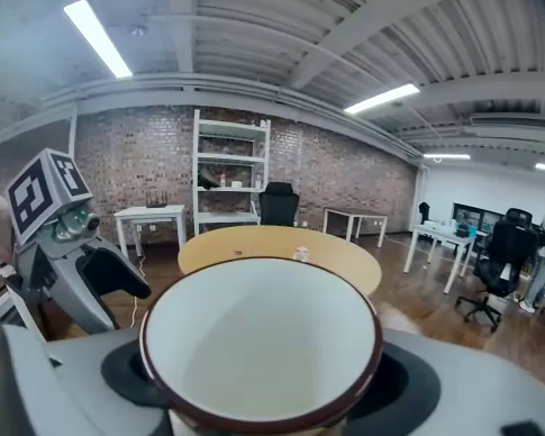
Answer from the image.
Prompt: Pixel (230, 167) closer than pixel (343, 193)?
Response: Yep.

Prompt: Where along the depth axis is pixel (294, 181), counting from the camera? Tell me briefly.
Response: Maybe 3.26 metres.

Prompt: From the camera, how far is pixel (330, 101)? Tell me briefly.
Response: I'd estimate 3.09 metres.

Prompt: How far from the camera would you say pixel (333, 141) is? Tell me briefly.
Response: Looks like 3.42 metres.

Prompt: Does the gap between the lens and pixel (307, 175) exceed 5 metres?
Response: Nope.

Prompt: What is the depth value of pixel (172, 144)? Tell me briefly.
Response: 2.36 metres from the camera.

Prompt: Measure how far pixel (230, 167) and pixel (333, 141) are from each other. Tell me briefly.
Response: Close to 2.24 metres.

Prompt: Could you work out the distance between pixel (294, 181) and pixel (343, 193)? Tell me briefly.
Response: Approximately 1.28 metres.

